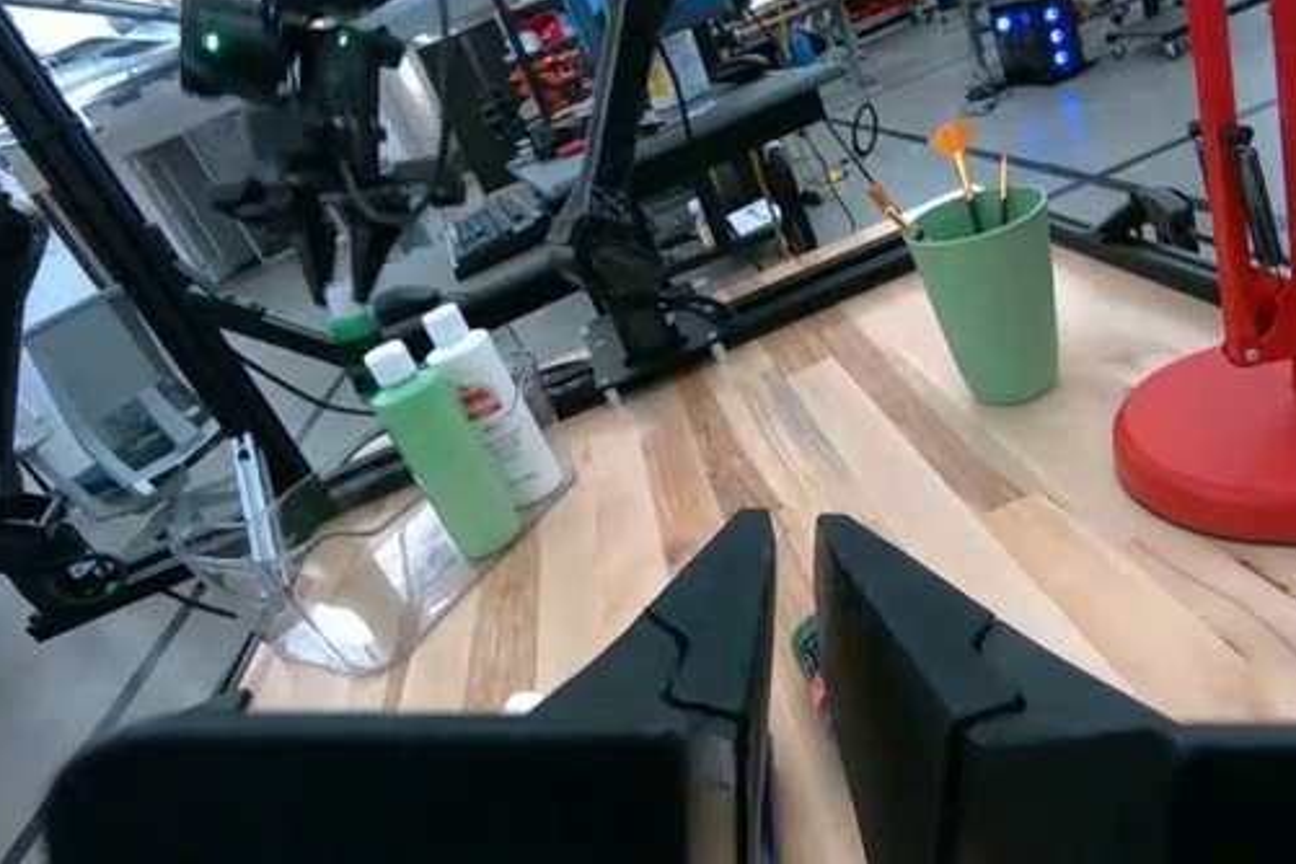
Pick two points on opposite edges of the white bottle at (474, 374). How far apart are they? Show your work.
True span ~ 16.4 cm
Opposite edges: (434, 310), (548, 492)
Span in the image = sqrt((548 - 434)**2 + (492 - 310)**2) = 215 px
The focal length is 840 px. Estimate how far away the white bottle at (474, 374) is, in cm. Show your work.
Distance = focal length * true span / span in the image = 840 * 16.4 / 215 = 64.1 cm
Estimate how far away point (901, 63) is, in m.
5.339
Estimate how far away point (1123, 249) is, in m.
0.647
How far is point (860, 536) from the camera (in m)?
0.095
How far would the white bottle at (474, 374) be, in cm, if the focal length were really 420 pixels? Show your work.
Distance = focal length * true span / span in the image = 420 * 16.4 / 215 = 32.0 cm
